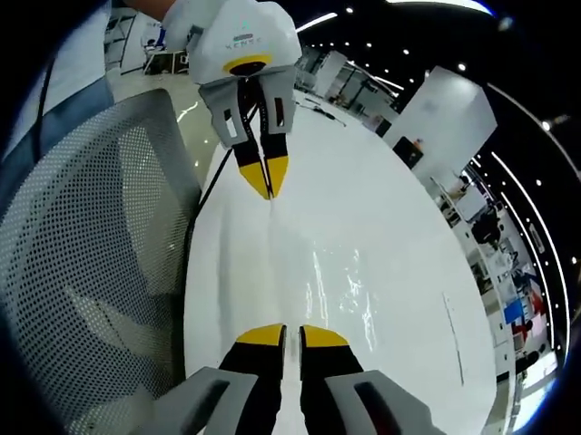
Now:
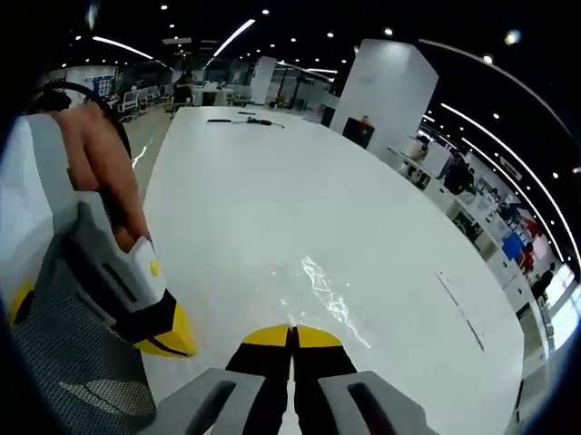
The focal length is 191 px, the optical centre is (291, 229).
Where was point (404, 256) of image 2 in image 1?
[422, 273]
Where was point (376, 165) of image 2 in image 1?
[417, 188]
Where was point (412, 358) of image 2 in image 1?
[408, 358]
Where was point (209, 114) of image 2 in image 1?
hidden
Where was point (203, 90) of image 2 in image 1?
hidden
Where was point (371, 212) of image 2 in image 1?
[405, 227]
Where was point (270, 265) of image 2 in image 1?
[322, 237]
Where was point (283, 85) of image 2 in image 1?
[347, 85]
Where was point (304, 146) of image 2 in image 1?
[360, 149]
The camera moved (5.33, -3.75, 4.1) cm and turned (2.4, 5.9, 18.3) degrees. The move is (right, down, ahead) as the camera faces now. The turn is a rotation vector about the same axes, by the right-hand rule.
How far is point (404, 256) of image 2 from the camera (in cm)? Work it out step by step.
Match in image 1: (422, 273)
Lens distortion: too large to triangulate
Estimated depth: about 38.4 cm
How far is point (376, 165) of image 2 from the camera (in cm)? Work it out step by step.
Match in image 1: (417, 188)
Lens distortion: too large to triangulate
Estimated depth: about 94.6 cm
